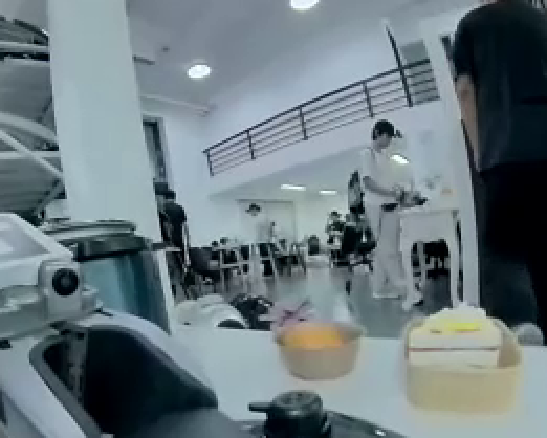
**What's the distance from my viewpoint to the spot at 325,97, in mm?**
6790 mm

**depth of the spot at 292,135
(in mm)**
7116 mm

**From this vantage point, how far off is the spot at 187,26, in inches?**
229.0 in

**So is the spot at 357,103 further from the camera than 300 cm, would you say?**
yes

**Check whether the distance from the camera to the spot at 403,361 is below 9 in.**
no

